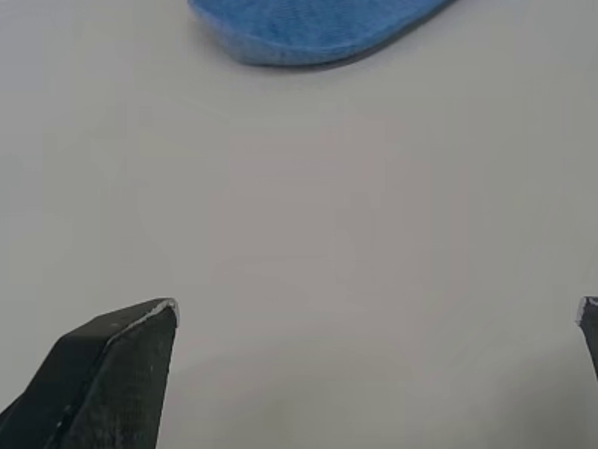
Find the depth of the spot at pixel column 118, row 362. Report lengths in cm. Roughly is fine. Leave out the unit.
7
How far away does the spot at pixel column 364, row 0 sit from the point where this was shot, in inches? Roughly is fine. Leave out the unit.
9
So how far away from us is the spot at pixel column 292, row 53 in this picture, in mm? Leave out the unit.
209
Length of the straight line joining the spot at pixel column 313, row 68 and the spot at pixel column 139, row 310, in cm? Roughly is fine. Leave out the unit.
14
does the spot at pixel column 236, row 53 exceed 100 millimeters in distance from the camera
yes
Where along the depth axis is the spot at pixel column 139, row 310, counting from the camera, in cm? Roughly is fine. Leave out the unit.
9
